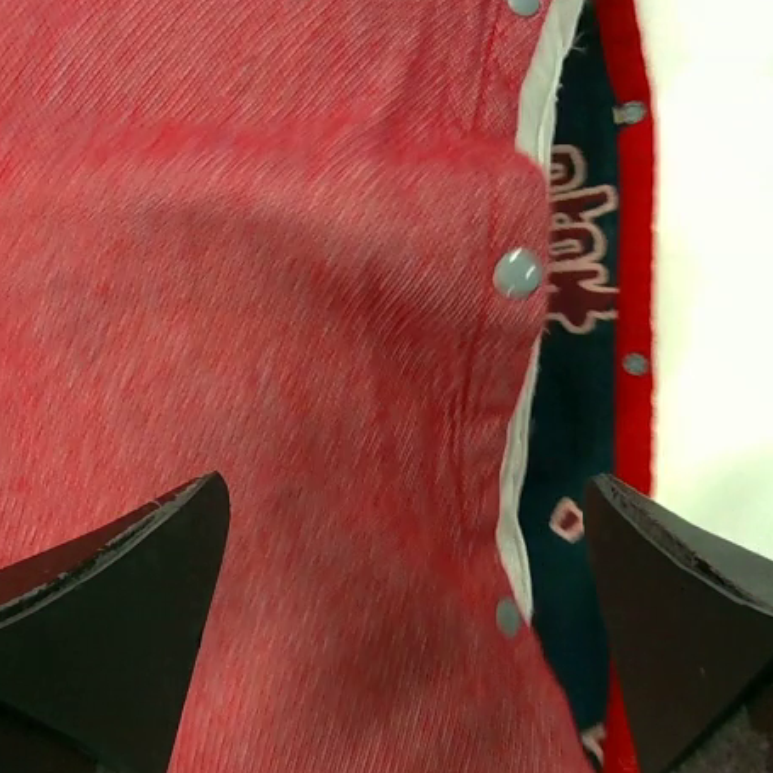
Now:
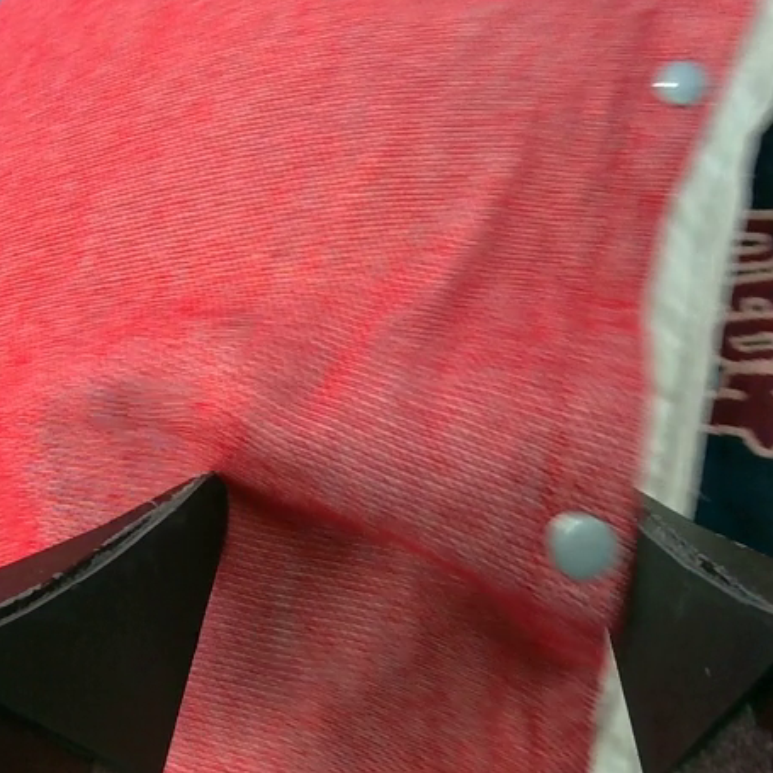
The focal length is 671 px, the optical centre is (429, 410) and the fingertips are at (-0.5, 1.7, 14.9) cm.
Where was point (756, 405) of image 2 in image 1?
[567, 295]
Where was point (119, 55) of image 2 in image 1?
out of view
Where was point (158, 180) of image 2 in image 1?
[122, 26]
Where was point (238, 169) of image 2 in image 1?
[198, 21]
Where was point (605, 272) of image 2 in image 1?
[489, 123]
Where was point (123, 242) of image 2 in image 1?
[92, 76]
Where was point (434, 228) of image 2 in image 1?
[366, 79]
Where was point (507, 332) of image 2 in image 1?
[433, 151]
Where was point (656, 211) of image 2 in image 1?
[516, 88]
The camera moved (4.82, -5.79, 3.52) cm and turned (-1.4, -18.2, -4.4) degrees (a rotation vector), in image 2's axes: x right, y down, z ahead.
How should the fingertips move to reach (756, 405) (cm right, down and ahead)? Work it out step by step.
Same point in image 1: (567, 295)
Lens distortion: small
Corrected for the turn = (567, 295) rotated by (1.4, 18.2, 4.4) degrees = (826, 283)
Parallax in y = 283 − 405 = -122 px
Pixels from centre = 283 − 410 = -127 px
Depth = (focal length × move down − pixels from centre × move ahead) / parallax = (671 × (-5.79) − (-127) × 3.52) / (-122) = (-3885.09 − (-447.04)) / (-122) = -3438.05 / (-122) = 28.2 cm
Right of the camera ≈ 13.9 cm
Down from the camera ≈ -0.2 cm
Offset = (right, down, depth) − fingertips = (13.9, -0.2, 28.2) − (-0.5, 1.7, 14.9) = (14.4, -1.9, 13.3) cm
Between the fingers? no
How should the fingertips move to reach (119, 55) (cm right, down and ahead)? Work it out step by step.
Same point in image 1: out of view, so can't triangulate
Depth by eye ≈ 17.5 cm
Right of the camera ≈ -8.2 cm
Down from the camera ≈ -9.4 cm
Offset = (right, down, depth) − fingertips = (-8.2, -9.4, 17.5) − (-0.5, 1.7, 14.9) = (-7.7, -11.1, 2.6) cm
Between the fingers? no
